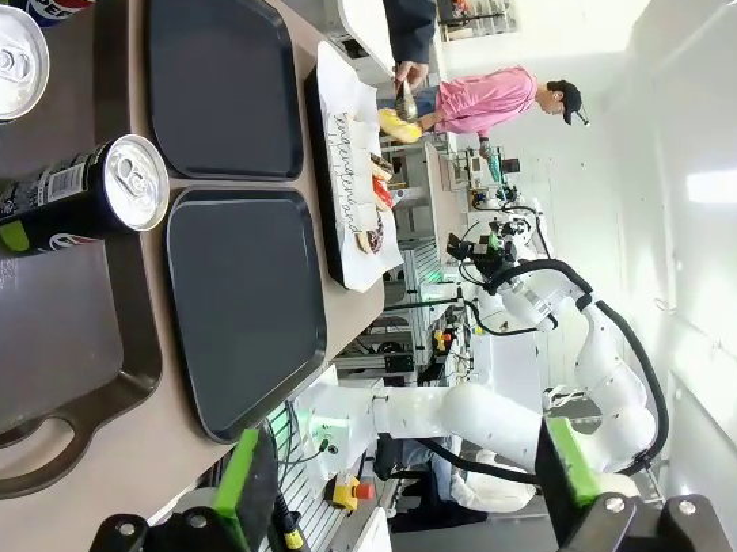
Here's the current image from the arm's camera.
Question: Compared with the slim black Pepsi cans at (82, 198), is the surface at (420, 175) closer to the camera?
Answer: Nope.

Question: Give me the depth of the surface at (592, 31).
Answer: About 432 cm.

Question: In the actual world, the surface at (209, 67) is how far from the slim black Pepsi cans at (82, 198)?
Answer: About 35 cm.

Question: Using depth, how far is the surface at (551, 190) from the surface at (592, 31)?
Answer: About 180 cm.

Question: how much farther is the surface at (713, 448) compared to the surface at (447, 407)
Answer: About 182 cm.

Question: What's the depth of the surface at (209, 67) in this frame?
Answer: About 50 cm.

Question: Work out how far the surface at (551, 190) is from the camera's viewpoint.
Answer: About 467 cm.

